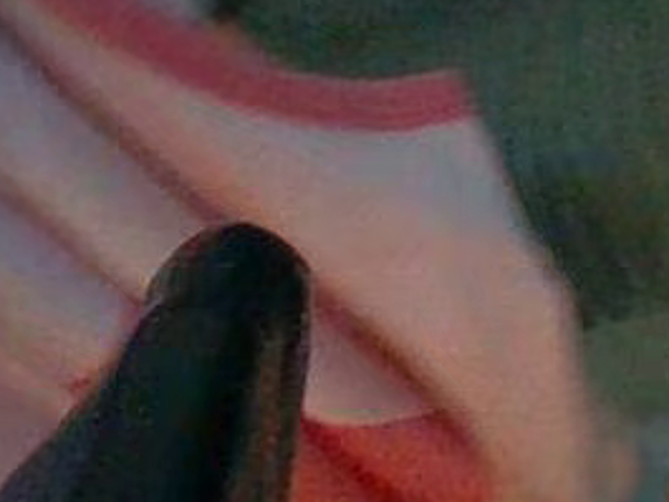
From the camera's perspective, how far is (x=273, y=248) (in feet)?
0.317

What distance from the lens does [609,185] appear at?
58.7 centimetres

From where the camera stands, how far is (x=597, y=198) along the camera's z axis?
594mm

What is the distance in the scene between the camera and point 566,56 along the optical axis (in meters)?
0.608

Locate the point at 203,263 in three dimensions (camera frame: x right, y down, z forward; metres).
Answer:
(-0.011, 0.001, 0.090)

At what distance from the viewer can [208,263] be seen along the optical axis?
0.090 metres

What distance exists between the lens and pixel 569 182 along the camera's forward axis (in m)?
0.597

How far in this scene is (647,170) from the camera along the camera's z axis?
1.887 ft

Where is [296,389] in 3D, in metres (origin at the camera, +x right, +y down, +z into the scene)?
(-0.003, 0.012, 0.091)

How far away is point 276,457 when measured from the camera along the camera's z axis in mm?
78

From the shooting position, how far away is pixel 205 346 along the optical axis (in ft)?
0.243
